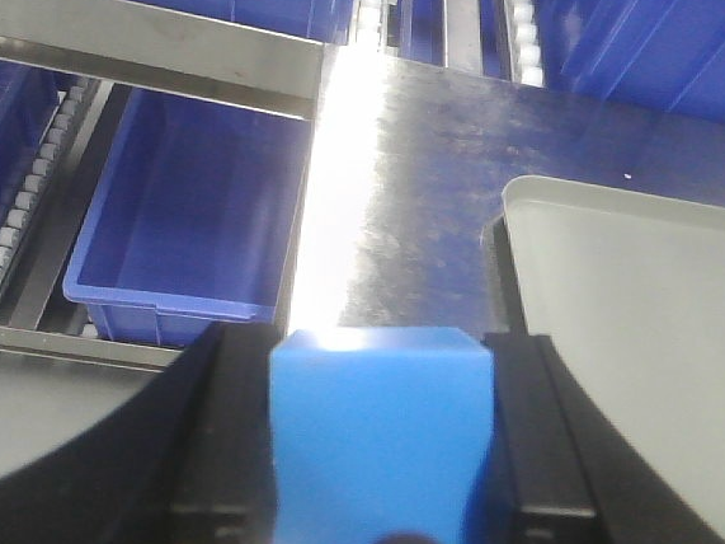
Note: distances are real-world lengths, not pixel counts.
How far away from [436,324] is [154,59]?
0.381 metres

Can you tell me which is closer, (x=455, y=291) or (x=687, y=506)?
(x=687, y=506)

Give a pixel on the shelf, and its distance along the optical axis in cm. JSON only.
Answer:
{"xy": [135, 37], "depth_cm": 54.8}

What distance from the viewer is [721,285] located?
428 mm

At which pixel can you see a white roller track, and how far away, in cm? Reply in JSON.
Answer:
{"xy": [23, 219], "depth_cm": 102.6}

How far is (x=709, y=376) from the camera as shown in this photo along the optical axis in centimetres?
38.0

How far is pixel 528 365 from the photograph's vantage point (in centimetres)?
10.7

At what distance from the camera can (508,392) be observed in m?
0.100

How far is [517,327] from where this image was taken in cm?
37.1

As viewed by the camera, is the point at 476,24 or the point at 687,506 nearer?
the point at 687,506

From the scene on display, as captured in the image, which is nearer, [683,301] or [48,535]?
[48,535]

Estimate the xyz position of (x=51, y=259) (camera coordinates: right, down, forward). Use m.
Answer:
(-0.470, -0.019, 0.960)

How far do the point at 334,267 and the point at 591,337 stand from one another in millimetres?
157

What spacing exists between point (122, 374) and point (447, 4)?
0.771 m

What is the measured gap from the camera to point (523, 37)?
60.8 cm

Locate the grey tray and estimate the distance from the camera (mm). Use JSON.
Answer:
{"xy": [657, 342], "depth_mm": 386}

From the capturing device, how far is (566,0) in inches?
23.07

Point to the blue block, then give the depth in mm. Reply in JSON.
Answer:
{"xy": [381, 451], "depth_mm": 95}

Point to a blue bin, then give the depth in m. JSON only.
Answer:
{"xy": [186, 216], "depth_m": 1.044}

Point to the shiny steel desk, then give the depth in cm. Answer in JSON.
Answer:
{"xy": [396, 176], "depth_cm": 43.1}

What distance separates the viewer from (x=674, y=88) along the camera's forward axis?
530mm

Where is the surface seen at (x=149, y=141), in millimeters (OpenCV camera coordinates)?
(-351, -215, 1031)

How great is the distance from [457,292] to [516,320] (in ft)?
0.123
